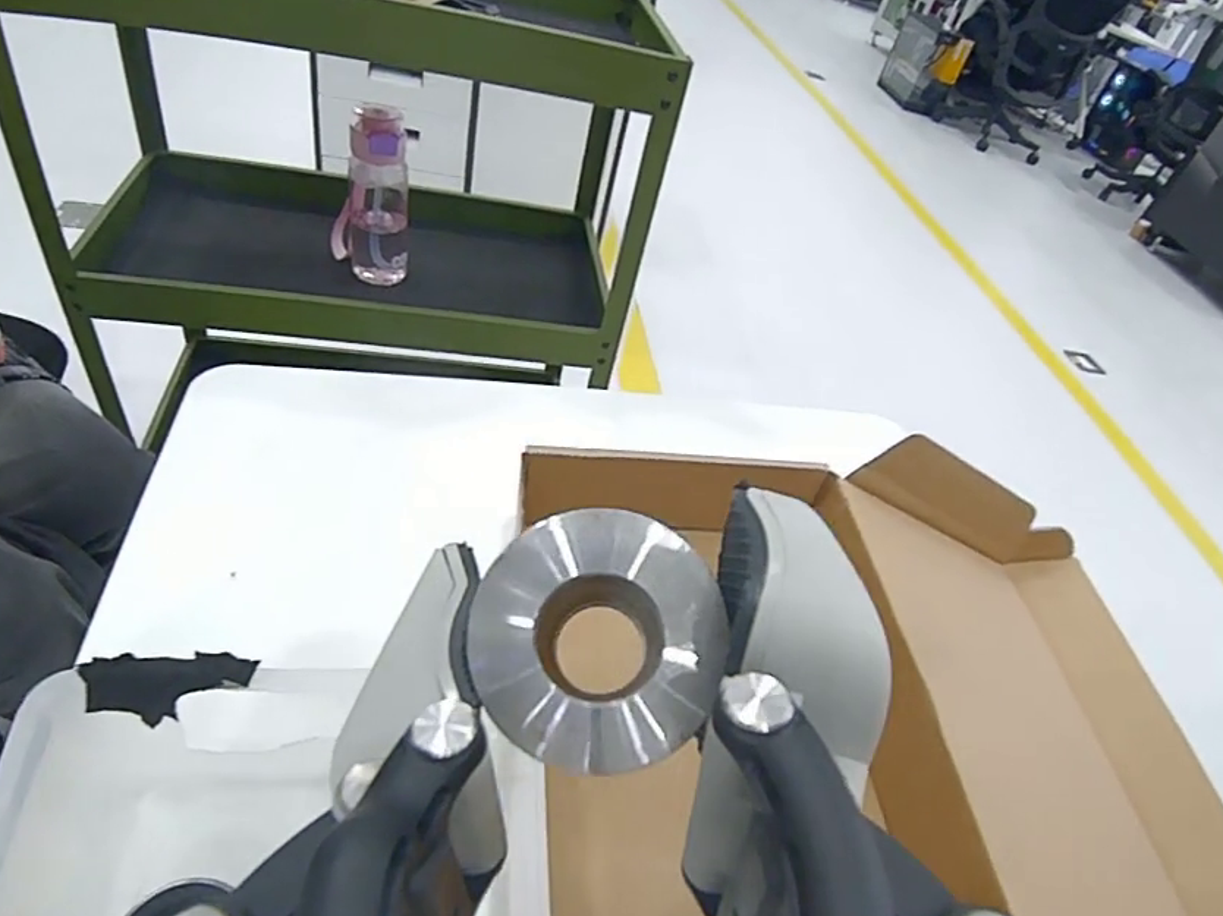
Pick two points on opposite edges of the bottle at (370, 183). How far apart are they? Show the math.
Physical size ≈ 22.0 cm
Edges: (370, 104), (370, 283)
Size in pixels = 283 - 104 = 179 px
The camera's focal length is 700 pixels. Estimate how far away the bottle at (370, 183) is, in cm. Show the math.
Distance from the camera = focal length × physical size / size in pixels = 700 × 22.0 / 179 = 86.0 cm
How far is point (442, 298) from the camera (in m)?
0.965
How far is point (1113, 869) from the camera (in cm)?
38.3
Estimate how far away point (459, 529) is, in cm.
47.8
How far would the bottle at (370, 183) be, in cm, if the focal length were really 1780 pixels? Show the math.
Distance from the camera = focal length × physical size / size in pixels = 1780 × 22.0 / 179 = 218.8 cm
